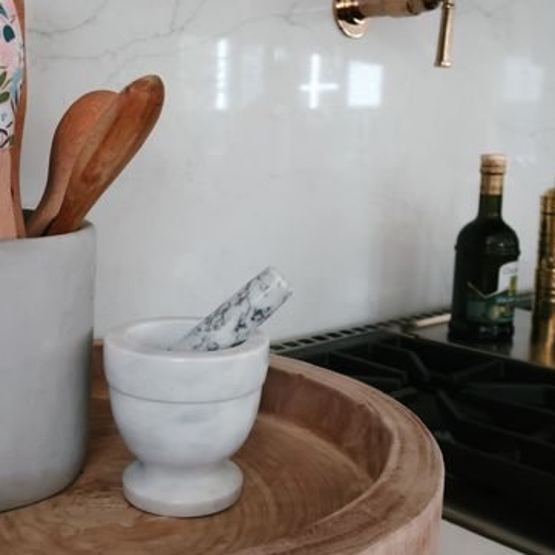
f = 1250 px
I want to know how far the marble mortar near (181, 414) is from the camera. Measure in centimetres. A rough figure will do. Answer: About 69 centimetres
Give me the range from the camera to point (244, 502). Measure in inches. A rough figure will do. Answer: About 30 inches
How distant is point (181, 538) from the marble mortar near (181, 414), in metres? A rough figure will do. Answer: About 0.07 metres
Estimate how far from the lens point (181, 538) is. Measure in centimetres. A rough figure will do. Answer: About 70 centimetres
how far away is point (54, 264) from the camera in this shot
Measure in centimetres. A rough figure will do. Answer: About 71 centimetres
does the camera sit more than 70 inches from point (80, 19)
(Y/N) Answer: N
